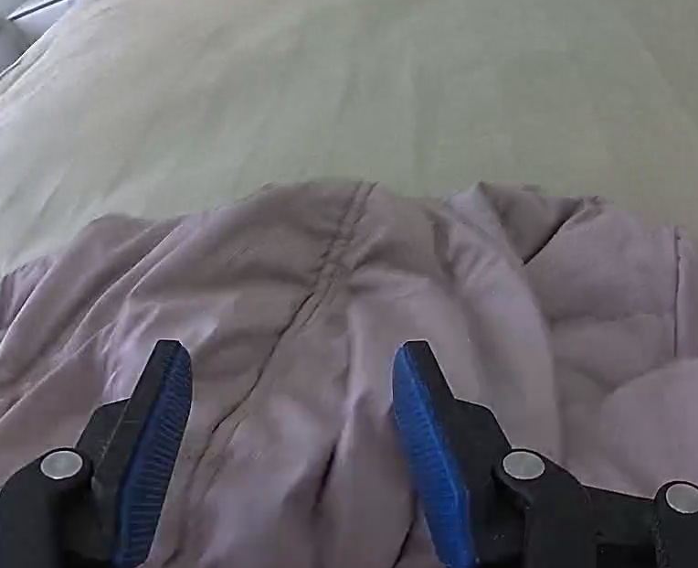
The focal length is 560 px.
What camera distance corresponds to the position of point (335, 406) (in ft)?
0.59

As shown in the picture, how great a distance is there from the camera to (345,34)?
53.4cm

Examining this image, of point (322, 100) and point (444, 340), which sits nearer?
point (444, 340)

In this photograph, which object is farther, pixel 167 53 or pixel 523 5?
pixel 167 53

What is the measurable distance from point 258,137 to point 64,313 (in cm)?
24.0

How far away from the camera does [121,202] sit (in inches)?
16.78

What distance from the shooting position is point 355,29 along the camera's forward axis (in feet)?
1.76

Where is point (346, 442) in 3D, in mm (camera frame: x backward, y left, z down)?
(-166, 0, 48)

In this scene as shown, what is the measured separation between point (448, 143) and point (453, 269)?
17.7 centimetres

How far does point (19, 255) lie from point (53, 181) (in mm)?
100

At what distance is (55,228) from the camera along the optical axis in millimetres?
423

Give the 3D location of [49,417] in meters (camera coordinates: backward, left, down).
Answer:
(-0.217, 0.128, 0.062)

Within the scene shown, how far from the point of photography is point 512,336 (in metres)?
0.20

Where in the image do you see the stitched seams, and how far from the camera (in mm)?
(308, 303), 223 mm

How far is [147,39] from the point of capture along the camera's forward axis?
0.67 m

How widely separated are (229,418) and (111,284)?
0.13 metres

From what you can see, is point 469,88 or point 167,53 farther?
point 167,53

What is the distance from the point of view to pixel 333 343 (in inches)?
8.18
